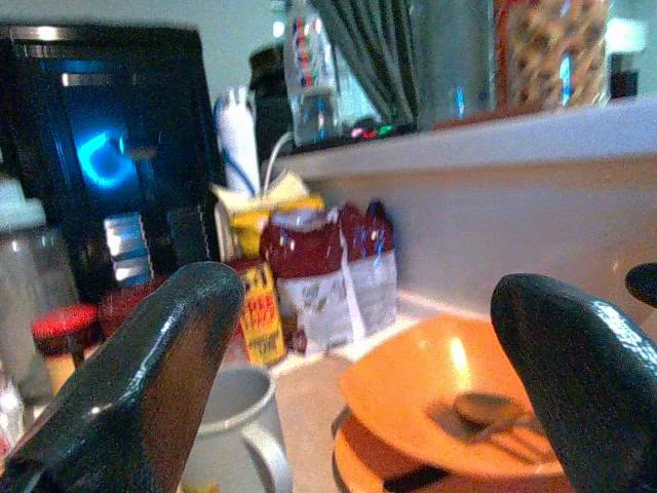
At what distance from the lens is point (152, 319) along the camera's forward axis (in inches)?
2.75

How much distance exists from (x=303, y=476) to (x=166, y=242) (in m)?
0.407

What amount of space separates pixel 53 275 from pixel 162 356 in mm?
492

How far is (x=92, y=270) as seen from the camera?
551 mm

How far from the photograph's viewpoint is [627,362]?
6.1 centimetres

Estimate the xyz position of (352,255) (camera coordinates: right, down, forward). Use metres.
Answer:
(0.025, 0.011, 0.503)

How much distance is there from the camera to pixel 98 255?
552 mm

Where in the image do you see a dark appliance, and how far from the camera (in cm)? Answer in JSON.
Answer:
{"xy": [98, 143], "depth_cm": 53.9}

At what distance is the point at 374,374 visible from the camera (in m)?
0.334

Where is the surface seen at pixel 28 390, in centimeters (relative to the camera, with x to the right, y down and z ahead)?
(-32.6, 15.5, 44.5)

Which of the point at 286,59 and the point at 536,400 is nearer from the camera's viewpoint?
the point at 536,400

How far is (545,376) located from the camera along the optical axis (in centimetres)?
8.1

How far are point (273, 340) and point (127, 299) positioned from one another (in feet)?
0.529

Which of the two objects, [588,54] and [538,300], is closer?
[538,300]

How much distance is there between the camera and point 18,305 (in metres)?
0.444

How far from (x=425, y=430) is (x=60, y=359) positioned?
1.192 feet

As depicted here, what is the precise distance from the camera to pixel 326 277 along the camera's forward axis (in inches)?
19.01

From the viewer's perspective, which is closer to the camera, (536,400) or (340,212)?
(536,400)
